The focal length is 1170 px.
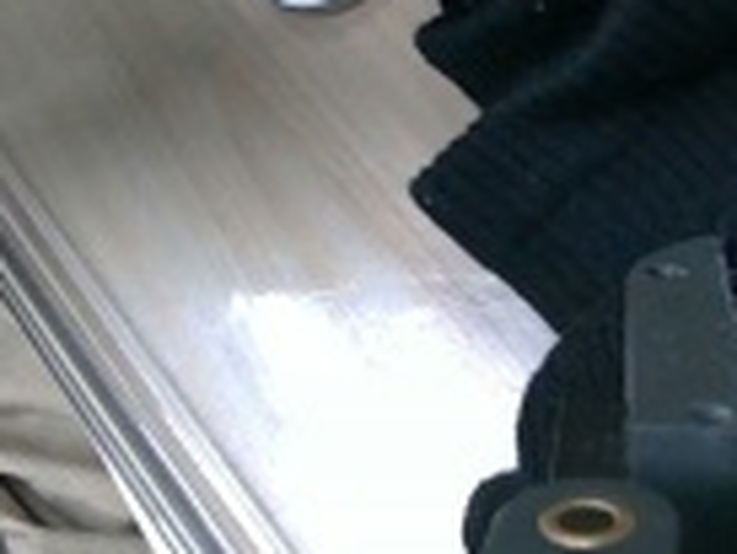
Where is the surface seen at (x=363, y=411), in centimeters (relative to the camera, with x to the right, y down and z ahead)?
(0.0, 2.4, 21.2)

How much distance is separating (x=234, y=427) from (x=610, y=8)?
0.11 m

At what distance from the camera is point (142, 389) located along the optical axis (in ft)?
0.80

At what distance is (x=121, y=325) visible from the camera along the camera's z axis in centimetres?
25.2

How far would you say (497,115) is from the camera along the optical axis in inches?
6.39

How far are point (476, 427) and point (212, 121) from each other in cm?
9.3

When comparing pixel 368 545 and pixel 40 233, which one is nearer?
pixel 368 545

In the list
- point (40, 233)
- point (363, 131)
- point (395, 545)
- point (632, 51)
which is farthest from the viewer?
point (40, 233)

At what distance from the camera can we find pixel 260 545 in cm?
21.7

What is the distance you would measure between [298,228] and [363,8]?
4.6 centimetres

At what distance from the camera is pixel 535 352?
194 millimetres

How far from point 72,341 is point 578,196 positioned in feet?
0.44

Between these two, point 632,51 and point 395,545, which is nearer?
point 632,51

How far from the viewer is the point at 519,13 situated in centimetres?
16.1

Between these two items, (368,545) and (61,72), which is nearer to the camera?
(368,545)

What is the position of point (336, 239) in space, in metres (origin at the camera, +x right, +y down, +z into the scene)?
(-0.005, -0.007, 0.226)

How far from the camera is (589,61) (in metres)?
0.15

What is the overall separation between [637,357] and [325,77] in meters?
0.16

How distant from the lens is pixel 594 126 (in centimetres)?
15.7

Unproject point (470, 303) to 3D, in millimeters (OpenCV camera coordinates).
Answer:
(18, 5, 205)

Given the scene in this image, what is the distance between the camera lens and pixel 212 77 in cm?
25.7

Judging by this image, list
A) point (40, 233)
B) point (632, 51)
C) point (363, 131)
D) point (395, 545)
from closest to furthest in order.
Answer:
point (632, 51)
point (395, 545)
point (363, 131)
point (40, 233)
